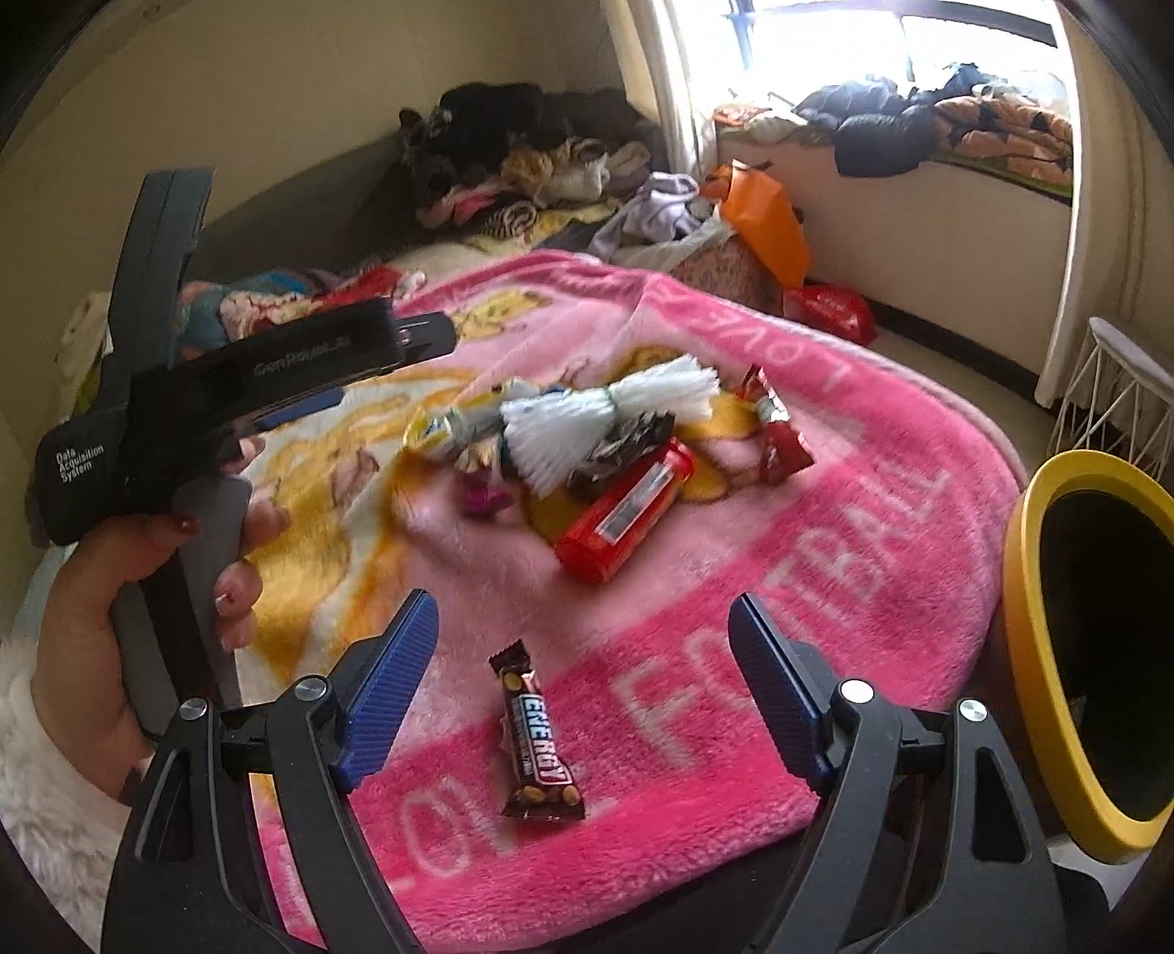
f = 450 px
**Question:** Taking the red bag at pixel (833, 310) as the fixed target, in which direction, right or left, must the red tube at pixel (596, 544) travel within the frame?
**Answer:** Right

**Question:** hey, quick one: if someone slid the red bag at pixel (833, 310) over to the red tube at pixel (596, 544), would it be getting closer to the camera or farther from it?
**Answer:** Closer

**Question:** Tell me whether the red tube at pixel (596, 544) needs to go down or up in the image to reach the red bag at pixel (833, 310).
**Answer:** Up

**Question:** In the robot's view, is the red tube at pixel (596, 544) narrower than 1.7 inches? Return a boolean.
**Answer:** True

